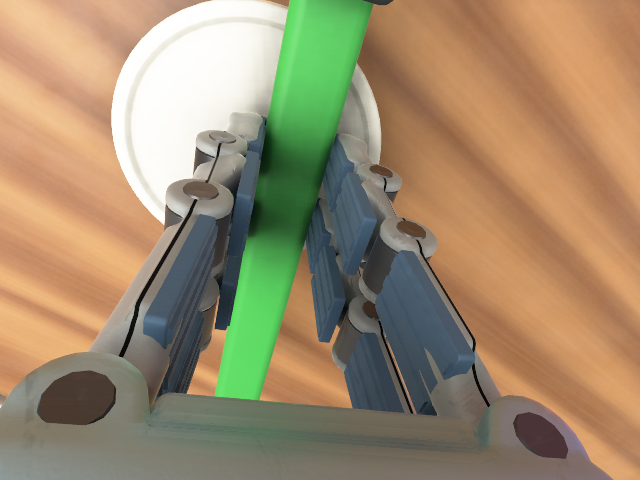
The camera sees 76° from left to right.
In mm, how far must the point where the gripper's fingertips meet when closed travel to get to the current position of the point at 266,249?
28

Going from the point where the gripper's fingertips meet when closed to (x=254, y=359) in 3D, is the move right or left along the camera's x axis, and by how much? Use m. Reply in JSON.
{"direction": "left", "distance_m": 0.021}

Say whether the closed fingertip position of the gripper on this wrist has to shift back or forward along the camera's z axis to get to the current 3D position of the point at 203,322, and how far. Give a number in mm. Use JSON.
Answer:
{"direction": "back", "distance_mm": 46}

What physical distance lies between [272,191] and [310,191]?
14 millimetres

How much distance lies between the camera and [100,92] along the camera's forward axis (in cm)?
18.8

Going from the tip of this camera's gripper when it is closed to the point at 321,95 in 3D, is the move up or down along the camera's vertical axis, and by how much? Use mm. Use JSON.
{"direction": "up", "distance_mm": 35}

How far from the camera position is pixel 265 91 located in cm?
15.4

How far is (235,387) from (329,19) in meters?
0.18

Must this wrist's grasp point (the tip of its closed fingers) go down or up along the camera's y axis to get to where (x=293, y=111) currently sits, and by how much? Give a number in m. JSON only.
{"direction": "up", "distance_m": 0.031}

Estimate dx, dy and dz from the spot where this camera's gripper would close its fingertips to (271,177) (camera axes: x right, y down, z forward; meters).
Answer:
(-0.006, -0.011, 0.002)

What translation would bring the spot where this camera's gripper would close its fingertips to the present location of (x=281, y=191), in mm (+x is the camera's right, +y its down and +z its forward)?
(-3, -6, 6)

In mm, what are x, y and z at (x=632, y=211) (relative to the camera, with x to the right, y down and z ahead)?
(179, -16, 235)

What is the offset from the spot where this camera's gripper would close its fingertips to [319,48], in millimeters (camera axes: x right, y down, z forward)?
(11, -47, -21)

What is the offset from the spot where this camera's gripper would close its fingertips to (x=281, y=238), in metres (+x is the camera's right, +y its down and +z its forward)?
(-0.004, 0.012, 0.018)

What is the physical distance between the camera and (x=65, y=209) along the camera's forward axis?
0.22 meters

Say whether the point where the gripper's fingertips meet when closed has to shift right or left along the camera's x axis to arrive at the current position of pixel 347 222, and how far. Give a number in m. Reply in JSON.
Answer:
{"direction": "right", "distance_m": 0.019}

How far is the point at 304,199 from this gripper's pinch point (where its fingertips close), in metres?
0.01

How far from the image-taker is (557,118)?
0.20 meters

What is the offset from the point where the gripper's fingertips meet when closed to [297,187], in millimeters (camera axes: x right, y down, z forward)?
(3, -7, 6)
